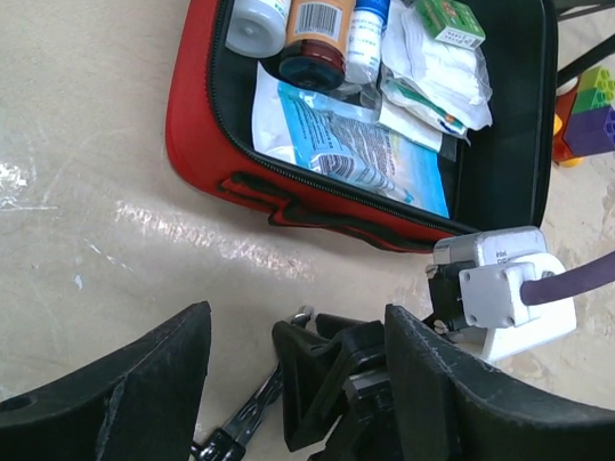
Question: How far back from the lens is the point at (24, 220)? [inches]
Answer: Around 9.2in

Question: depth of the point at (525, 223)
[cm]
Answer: Around 31.4cm

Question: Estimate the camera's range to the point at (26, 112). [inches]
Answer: Around 9.5in

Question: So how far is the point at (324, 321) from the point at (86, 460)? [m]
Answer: Around 0.241m

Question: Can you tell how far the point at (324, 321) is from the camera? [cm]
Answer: Around 30.3cm

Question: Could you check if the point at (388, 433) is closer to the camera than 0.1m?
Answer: No

